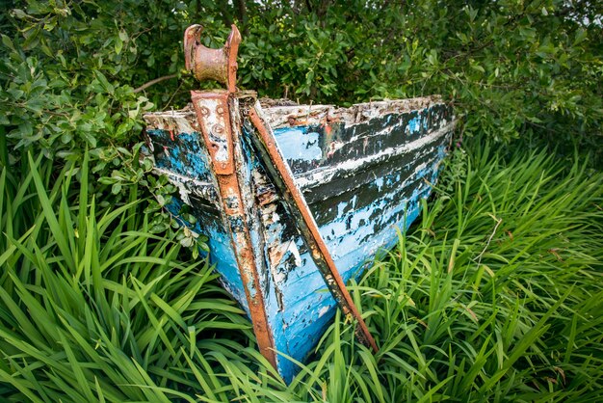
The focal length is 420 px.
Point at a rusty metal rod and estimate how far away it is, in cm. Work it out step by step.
Pixel: (233, 206)
Edges: (208, 93), (274, 366)
Apparent span = sqrt((274 - 208)**2 + (366 - 93)**2) = 281 px
True span ~ 104.7 cm
Distance from the camera = focal length * true span / apparent span = 420 * 104.7 / 281 = 156.5 cm
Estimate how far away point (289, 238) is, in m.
1.805
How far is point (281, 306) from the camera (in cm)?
185.9
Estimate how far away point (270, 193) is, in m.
1.648
